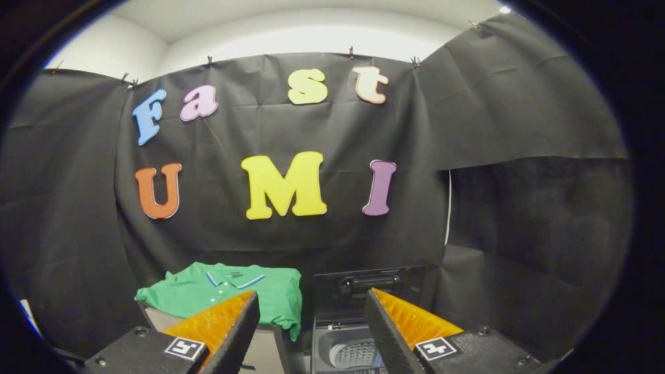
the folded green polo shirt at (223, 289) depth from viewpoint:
430 mm
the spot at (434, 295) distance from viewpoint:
936 mm
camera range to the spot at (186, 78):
905 mm
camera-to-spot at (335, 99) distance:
999 mm
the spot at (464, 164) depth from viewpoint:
796 mm
